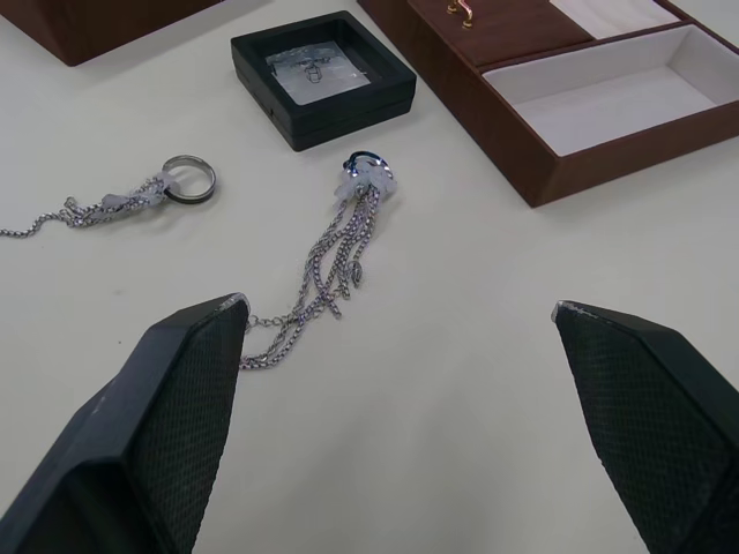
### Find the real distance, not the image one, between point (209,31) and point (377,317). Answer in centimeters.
Around 20.4cm.

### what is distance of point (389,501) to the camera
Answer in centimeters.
Estimated at 12.9cm.

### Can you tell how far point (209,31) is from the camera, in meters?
Somewhere near 0.255m.

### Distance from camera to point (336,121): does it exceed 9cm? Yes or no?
Yes

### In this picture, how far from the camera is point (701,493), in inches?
It's 2.4in away.

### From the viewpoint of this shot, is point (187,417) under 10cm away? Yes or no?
Yes

